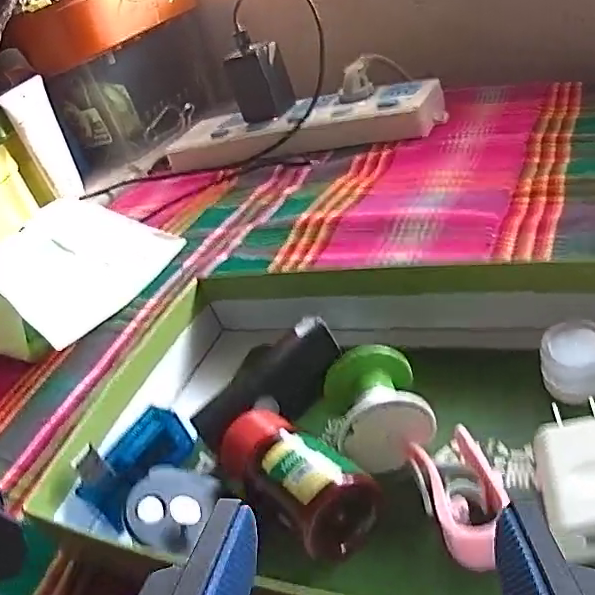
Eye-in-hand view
[request] If the white cap at pixel (576, 350) and the pink clip traded places, would the pink clip then be on the right or left of the white cap at pixel (576, 350) in the photo?
1. left 2. right
[reply] 2. right
[request] Sweeping upward from the bottom border of the picture, would the white cap at pixel (576, 350) be reached after the pink clip?
1. no 2. yes
[reply] 2. yes
[request] If the pink clip and the small bottle at pixel (321, 494) traded places in a tray, with the small bottle at pixel (321, 494) moving to where the pink clip is, which way in the image would the small bottle at pixel (321, 494) move, right or left?
1. left 2. right
[reply] 2. right
[request] Working leftmost-first in the camera view, which should be grasped before the other, the white cap at pixel (576, 350) or the small bottle at pixel (321, 494)?
1. the white cap 2. the small bottle
[reply] 2. the small bottle
[request] A horizontal line sweeps down the photo from the top edge. Which of the pink clip or the white cap at pixel (576, 350) does it touch first?
1. the white cap 2. the pink clip
[reply] 1. the white cap
